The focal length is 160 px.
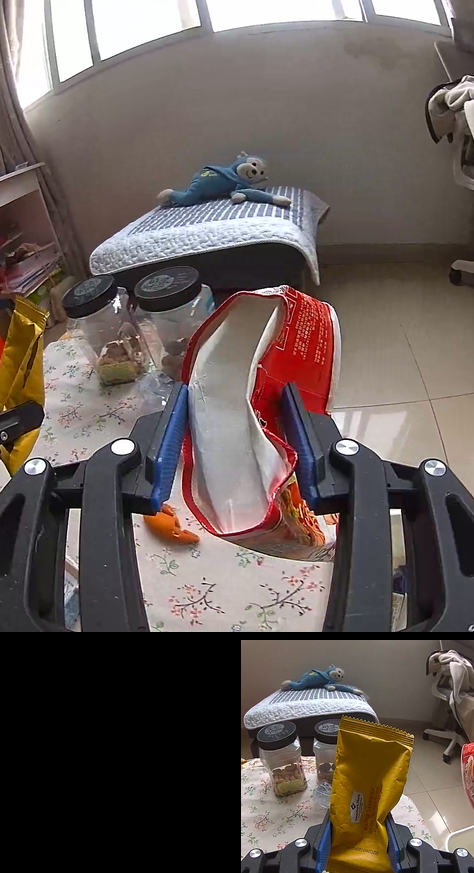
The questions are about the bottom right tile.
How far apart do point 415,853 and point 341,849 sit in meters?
0.053

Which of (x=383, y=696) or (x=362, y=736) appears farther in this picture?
(x=383, y=696)

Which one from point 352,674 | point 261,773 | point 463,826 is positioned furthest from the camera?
point 352,674

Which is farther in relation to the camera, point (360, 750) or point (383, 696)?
point (383, 696)

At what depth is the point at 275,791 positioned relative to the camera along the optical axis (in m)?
0.351

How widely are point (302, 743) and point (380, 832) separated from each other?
1.960 ft

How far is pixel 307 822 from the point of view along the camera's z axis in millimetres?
312

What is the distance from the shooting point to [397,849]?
0.069m

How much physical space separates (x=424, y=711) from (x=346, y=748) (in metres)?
1.451

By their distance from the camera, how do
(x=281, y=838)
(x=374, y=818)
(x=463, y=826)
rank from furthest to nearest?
(x=463, y=826) > (x=281, y=838) > (x=374, y=818)

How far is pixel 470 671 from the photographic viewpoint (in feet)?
2.338

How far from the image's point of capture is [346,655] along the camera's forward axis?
961 millimetres

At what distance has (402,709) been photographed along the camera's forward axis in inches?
51.09

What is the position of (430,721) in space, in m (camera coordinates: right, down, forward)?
(0.719, -0.365, 1.422)

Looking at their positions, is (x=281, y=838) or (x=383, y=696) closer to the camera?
(x=281, y=838)

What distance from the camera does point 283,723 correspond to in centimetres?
33.3

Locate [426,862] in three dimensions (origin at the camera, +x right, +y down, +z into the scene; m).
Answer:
(0.033, 0.048, 0.055)

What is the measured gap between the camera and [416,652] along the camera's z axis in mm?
1003

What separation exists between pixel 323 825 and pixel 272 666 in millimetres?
1198

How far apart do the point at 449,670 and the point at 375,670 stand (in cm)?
54.8

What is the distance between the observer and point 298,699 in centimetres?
62.0

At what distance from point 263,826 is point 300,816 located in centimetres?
9.5

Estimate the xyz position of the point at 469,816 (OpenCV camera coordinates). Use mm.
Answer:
(611, 306, 645)
